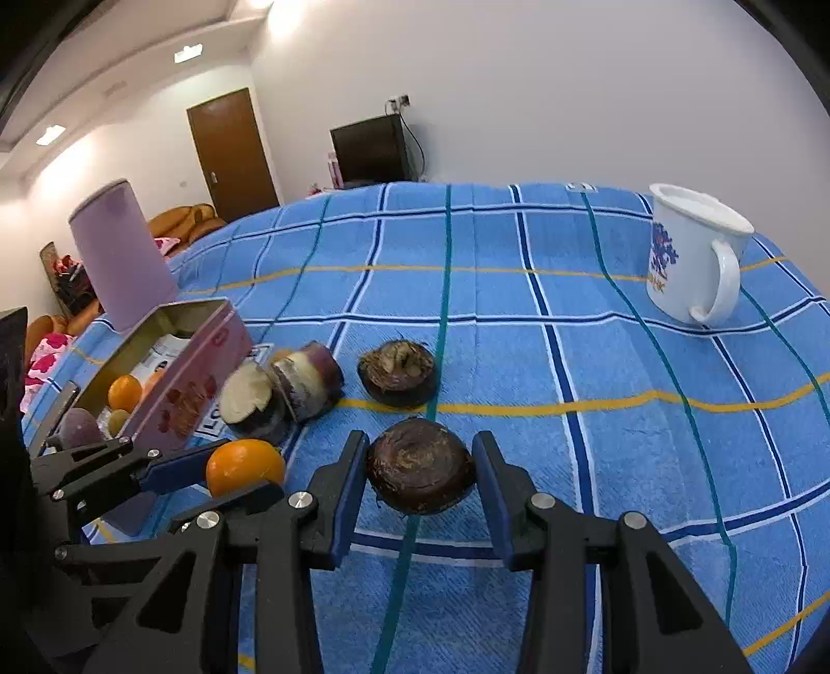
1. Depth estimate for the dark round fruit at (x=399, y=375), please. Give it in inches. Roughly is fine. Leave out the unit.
7
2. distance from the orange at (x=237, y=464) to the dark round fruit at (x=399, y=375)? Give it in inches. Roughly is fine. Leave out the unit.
4
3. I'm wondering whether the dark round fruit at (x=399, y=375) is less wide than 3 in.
yes
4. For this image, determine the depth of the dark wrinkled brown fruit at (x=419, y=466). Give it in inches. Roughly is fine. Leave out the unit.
4
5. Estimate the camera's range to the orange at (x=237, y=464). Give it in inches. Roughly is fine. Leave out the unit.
5
